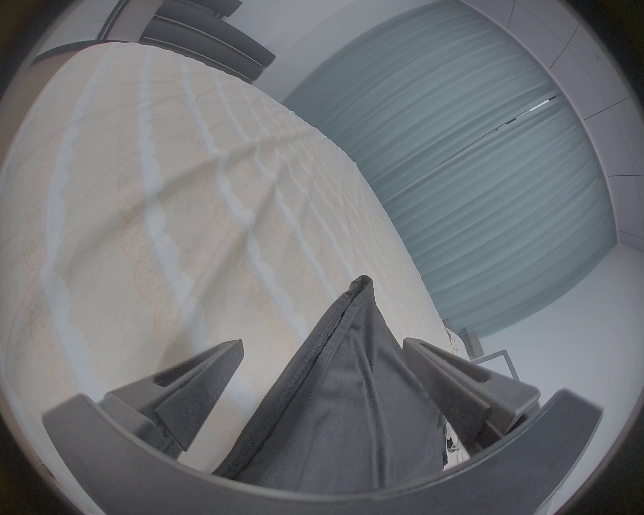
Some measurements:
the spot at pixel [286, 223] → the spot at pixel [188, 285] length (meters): 0.14
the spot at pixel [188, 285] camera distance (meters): 0.10
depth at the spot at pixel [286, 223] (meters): 0.21
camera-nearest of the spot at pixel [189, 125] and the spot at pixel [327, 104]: spot at pixel [189, 125]
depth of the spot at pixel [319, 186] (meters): 0.36
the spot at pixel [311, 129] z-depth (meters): 0.60
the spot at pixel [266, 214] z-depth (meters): 0.19
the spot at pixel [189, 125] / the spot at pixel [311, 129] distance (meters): 0.59
